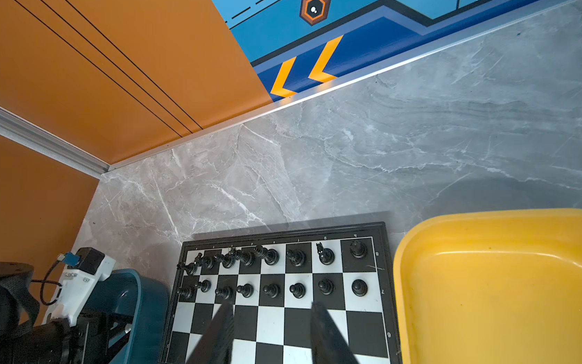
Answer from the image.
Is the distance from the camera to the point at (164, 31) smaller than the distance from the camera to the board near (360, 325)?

no

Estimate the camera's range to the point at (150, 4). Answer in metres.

approximately 0.340 m

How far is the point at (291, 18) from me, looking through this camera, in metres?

approximately 0.366 m

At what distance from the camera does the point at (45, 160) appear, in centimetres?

approximately 57.7 cm

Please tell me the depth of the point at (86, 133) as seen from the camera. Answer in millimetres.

approximately 584 mm

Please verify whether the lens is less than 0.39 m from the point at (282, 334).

yes

